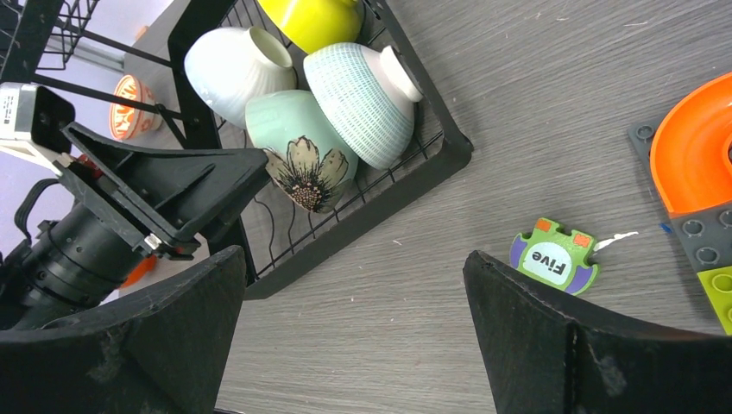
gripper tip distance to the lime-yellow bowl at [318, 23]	248 millimetres
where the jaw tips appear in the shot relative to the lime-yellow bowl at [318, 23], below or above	below
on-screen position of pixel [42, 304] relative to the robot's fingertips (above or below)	below
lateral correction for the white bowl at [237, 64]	left: 112 millimetres
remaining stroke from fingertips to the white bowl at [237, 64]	247 millimetres
